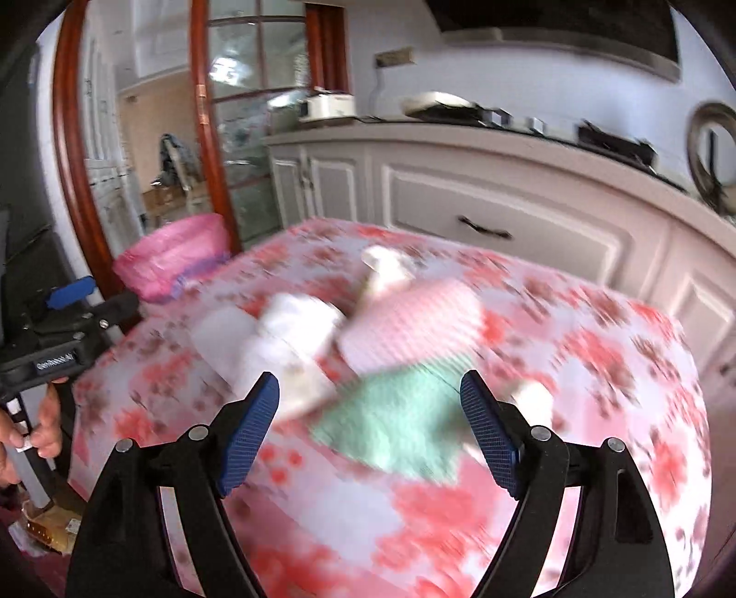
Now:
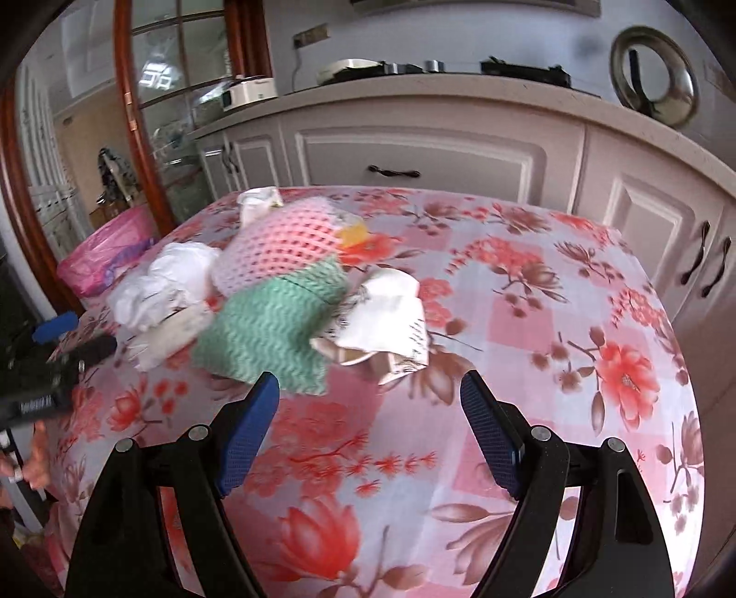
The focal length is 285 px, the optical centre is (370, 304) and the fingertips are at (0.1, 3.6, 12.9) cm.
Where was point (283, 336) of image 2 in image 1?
[421, 428]
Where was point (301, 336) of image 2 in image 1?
[438, 429]
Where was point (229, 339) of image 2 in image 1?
[366, 424]
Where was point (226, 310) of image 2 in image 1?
[362, 392]
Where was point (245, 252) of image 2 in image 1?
[388, 332]
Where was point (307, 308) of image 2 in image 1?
[445, 401]
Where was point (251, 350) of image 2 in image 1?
[389, 438]
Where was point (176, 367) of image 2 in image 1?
[288, 434]
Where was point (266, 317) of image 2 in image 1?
[406, 406]
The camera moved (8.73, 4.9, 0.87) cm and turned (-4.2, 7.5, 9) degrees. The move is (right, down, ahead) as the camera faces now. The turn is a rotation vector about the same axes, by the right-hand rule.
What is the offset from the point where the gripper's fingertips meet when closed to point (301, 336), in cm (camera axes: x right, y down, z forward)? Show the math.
Match in image 1: (438, 429)
Lens distortion: too large to triangulate
Depth by eye ≈ 19.9 cm
Right of the camera ≈ -5.0 cm
Down from the camera ≈ 2.3 cm
Offset = (right, down, depth) - fingertips = (-5.0, 2.3, 19.9) - (0.1, 3.6, 12.9) = (-5.1, -1.3, 7.0) cm
Between the fingers? no
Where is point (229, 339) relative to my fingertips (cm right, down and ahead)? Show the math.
Match in image 1: (366, 424)
Lens distortion: too large to triangulate
Depth by eye ≈ 18.8 cm
Right of the camera ≈ -10.2 cm
Down from the camera ≈ 2.6 cm
Offset = (right, down, depth) - fingertips = (-10.2, 2.6, 18.8) - (0.1, 3.6, 12.9) = (-10.3, -1.0, 5.9) cm
Between the fingers? no
